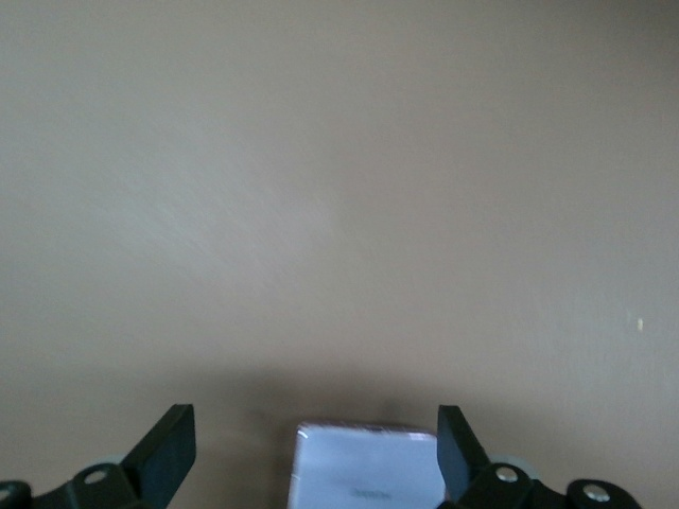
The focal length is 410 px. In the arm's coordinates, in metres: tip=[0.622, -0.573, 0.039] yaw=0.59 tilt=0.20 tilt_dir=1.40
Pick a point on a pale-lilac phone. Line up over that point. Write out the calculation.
Pale-lilac phone: at (367, 472)
Going straight down, the gripper lands at: (309, 384)
Offset right in the picture ≈ 0.026 m
Offset up in the picture ≈ -0.037 m
Picture right, in the arm's axes = (cos(yaw), sin(yaw)) = (cos(0.59), sin(0.59)) = (0.831, 0.556)
Picture up, in the arm's axes = (-sin(yaw), cos(yaw)) = (-0.556, 0.831)
Move = offset right · picture right + offset up · picture up = 0.026 · (0.831, 0.556) + (-0.037) · (-0.556, 0.831) = (0.042, -0.016) m
Target = tip + move = (0.622, -0.573) + (0.042, -0.016) = (0.664, -0.589) m
Length of the move = √(0.042² + (-0.016)²) = 0.045 m
Lined up to begin with (within 0.02 m)? 0.045 ≥ 0.02, so no
